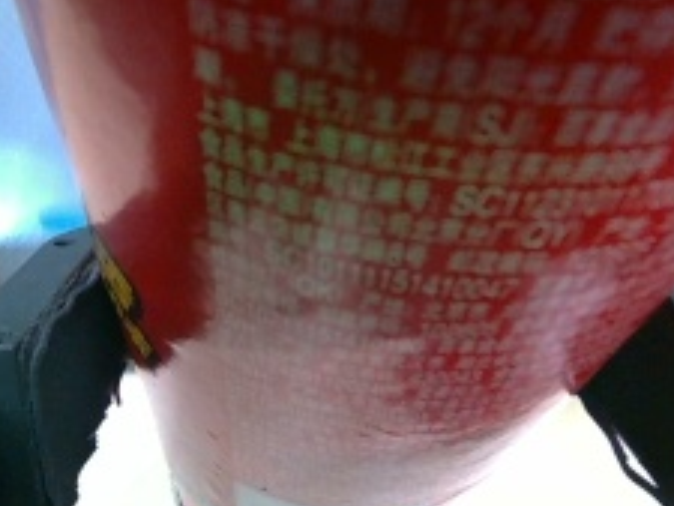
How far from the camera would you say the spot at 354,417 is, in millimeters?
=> About 69 mm.
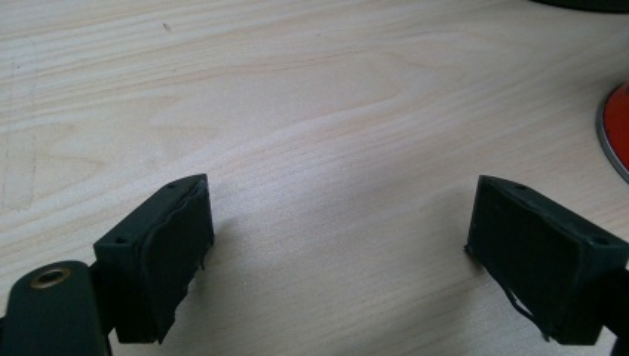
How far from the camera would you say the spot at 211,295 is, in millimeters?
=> About 107 mm.
